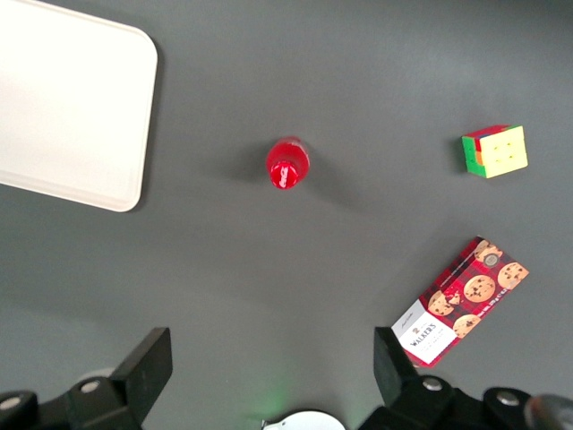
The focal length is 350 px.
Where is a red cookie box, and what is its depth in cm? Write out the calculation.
Pixel: (484, 273)
Endpoints: (435, 280), (477, 324)
Span in pixels = sqrt((477 - 435)**2 + (324 - 280)**2) = 61 px
Actual span ~ 9.7 cm
Depth = focal length * actual span / span in pixels = 350 * 9.7 / 61 = 55.7 cm
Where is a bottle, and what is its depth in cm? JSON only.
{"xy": [287, 159], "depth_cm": 36.7}
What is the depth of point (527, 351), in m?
0.62
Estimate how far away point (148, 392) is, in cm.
11.9
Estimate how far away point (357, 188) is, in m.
0.54
